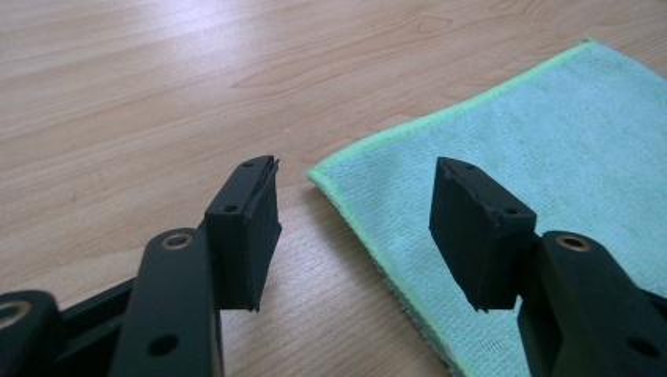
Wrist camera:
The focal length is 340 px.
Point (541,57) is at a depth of 0.226 m.
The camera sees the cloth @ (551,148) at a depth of 0.186 m.
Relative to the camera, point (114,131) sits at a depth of 0.151 m.
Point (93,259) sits 0.124 m from the camera.
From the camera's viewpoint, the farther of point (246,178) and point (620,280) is point (246,178).
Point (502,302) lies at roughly 0.078 m from the camera.
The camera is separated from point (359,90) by 0.186 m.
